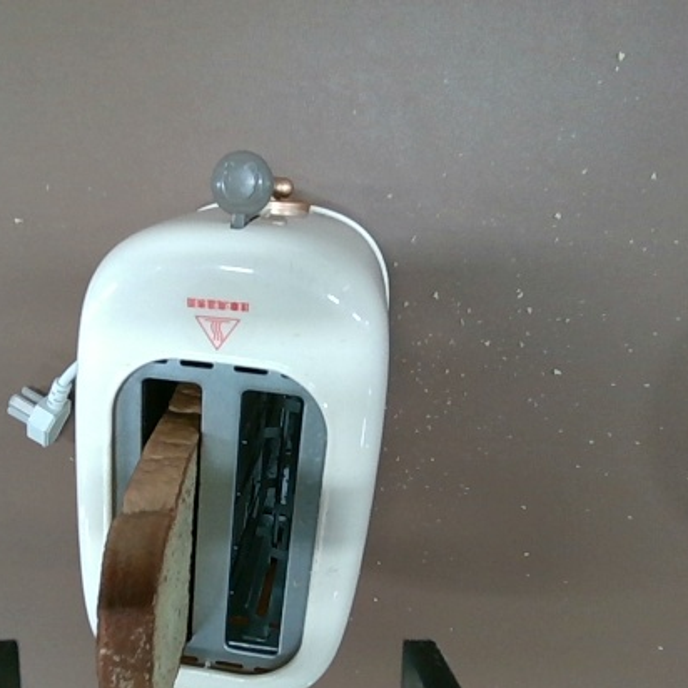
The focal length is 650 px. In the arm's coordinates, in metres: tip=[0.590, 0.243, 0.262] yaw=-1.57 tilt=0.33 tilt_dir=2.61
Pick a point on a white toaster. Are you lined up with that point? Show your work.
White toaster: pixel (241, 433)
Spot straight below the gripper: (278, 449)
Offset right in the picture ≈ -0.014 m
Offset up in the picture ≈ 0.011 m
Picture right, in the arm's axes = (cos(yaw), sin(yaw)) = (cos(-1.57), sin(-1.57)) = (0.001, -1.000)
Picture up, in the arm's axes = (-sin(yaw), cos(yaw)) = (1.000, 0.001)
Move = offset right × picture right + offset up × picture up = -0.014 × (0.001, -1.000) + 0.011 × (1.000, 0.001) = (0.011, 0.014) m
New position = tip + move = (0.590, 0.243) + (0.011, 0.014) = (0.601, 0.257) m
Distance to move = √(0.011² + 0.014²) = 0.018 m
Lined up (within 0.02 m)? 0.018 < 0.02, so yes
